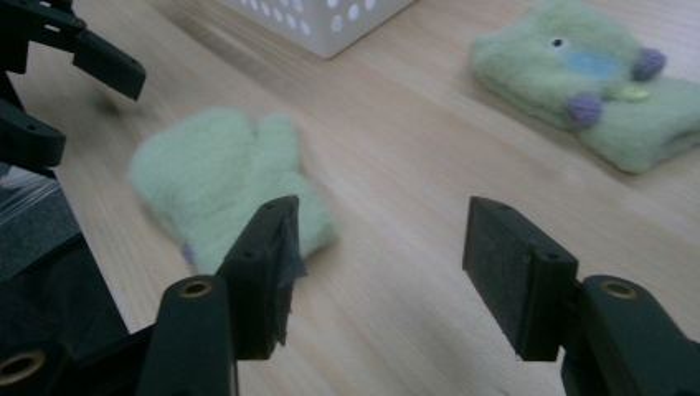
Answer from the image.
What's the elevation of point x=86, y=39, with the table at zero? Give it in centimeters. 4.9 cm.
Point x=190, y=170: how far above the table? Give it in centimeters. 2.6 cm.
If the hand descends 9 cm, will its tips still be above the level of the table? No.
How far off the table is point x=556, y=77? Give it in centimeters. 2.0 cm.
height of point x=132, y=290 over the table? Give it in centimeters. 0.0 cm.
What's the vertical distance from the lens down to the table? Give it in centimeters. 14.5 cm.
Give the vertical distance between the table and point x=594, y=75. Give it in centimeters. 2.1 cm.
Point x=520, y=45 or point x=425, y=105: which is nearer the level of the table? Point x=425, y=105.
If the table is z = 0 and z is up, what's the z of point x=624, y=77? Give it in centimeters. 1.9 cm.
